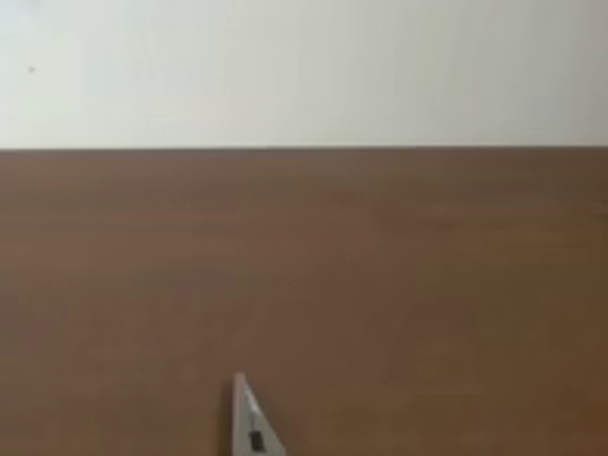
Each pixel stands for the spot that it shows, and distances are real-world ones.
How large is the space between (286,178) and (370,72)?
0.087 meters

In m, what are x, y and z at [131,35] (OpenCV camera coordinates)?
(-0.104, -0.115, 0.597)

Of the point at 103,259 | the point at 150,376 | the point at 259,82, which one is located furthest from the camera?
the point at 259,82

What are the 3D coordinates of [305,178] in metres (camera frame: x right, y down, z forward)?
(-0.001, -0.029, 0.602)

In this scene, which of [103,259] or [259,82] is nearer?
[103,259]

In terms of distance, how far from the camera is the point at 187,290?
48.1 cm

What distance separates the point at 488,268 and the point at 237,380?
0.556ft

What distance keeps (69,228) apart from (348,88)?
0.200m

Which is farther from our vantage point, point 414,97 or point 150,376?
point 414,97

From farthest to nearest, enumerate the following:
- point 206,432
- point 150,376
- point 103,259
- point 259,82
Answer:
point 259,82, point 103,259, point 150,376, point 206,432

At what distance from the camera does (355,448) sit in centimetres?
38.4

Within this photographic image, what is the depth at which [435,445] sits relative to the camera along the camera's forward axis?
39.0cm

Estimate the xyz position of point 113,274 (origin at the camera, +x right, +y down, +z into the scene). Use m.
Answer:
(-0.095, 0.023, 0.490)

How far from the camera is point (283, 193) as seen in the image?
1.900 feet

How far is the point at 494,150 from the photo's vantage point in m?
0.649

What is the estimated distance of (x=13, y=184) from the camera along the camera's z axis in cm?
57.5

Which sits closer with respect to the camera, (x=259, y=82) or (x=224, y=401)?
(x=224, y=401)

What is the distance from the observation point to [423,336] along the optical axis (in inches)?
17.98

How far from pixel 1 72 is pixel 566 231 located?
1.111ft

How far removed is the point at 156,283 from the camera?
0.483 meters

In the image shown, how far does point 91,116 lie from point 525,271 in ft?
0.909

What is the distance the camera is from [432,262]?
1.694 feet

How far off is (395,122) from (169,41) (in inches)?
5.93
